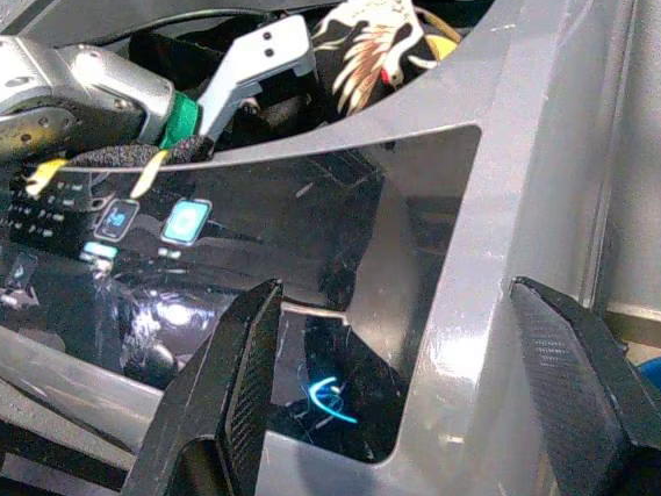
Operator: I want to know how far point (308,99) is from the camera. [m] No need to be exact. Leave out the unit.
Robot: 0.27
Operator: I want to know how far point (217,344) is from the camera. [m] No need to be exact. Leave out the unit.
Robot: 0.08
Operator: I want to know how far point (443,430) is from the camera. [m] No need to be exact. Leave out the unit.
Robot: 0.11
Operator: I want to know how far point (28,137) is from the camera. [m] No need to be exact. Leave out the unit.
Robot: 0.23
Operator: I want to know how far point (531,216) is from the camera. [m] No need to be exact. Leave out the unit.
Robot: 0.12
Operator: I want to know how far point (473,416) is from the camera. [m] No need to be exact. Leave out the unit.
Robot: 0.10
